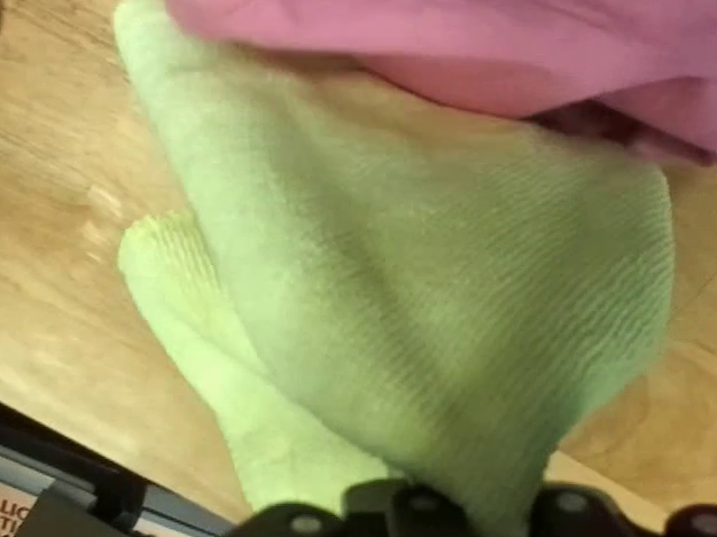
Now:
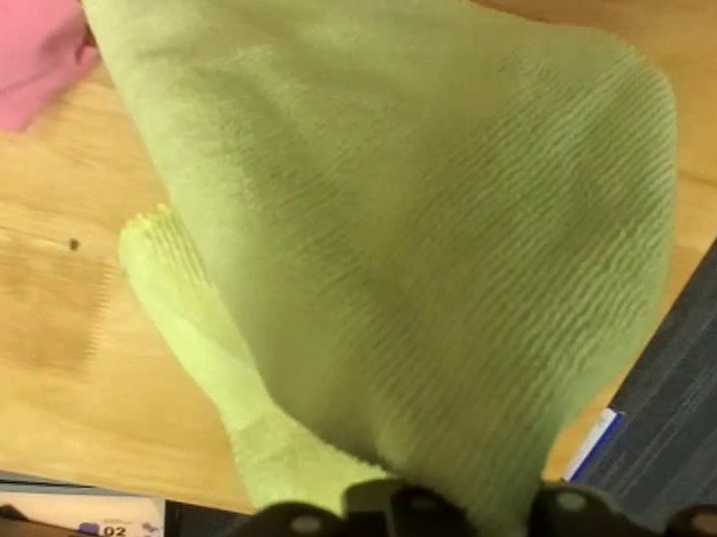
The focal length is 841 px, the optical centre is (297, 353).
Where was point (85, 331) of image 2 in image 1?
hidden
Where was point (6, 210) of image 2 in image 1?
hidden
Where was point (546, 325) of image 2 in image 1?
moved
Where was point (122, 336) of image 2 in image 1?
hidden
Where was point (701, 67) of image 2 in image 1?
out of view
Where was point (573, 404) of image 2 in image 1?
moved
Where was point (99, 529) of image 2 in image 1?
out of view
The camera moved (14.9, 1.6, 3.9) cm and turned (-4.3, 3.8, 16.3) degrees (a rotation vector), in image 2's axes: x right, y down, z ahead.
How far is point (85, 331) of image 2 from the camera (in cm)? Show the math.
Same point in image 1: hidden, so can't triangulate
Depth ≈ 41.6 cm
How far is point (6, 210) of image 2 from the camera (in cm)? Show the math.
Same point in image 1: hidden, so can't triangulate
Depth ≈ 37.9 cm
